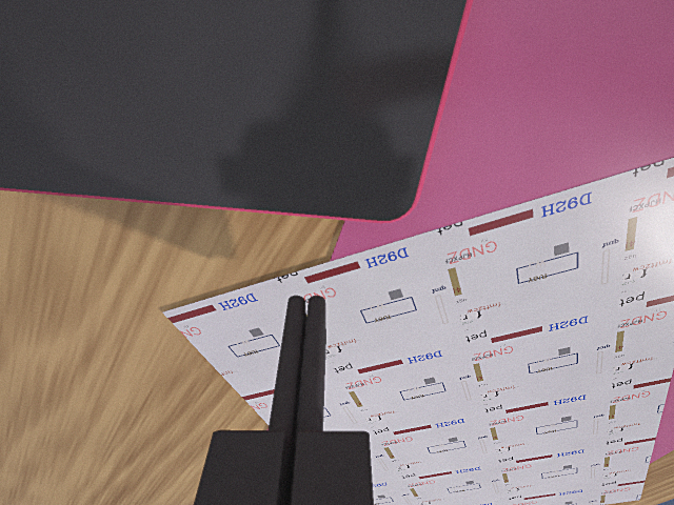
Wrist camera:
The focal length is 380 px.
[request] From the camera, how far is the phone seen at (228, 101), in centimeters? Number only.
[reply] 10.2
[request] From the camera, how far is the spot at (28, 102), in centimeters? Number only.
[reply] 10.2
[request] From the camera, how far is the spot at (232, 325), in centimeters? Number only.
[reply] 16.7
